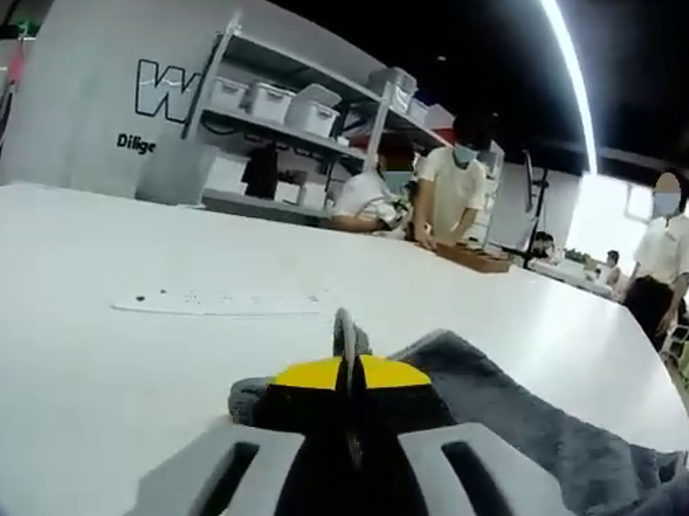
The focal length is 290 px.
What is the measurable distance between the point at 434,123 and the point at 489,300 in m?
4.01

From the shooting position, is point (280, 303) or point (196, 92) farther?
point (196, 92)

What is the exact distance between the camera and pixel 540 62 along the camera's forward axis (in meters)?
2.01

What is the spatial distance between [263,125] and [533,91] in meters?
3.29

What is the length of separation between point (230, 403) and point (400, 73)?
9.870 ft

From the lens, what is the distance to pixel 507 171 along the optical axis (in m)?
4.88

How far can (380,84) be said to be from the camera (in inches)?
101.47

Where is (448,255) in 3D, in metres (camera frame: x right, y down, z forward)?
(0.437, -0.006, 1.166)

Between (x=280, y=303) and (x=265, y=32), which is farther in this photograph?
(x=265, y=32)

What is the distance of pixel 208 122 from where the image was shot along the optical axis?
2.10 m

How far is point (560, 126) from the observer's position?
3.15 meters

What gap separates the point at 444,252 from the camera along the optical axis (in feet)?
3.89

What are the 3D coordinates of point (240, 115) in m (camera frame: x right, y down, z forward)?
(-0.705, -0.937, 1.682)

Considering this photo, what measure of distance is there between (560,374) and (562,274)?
281.7cm

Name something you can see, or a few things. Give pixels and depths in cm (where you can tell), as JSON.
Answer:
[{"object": "dark grey towel", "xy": [548, 435], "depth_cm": 16.6}, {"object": "white table", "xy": [69, 312]}, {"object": "flat white strip", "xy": [219, 303], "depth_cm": 30.7}]

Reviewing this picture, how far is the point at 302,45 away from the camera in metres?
2.31

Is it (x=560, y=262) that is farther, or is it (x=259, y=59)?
(x=560, y=262)

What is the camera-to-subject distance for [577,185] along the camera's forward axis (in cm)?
410.0
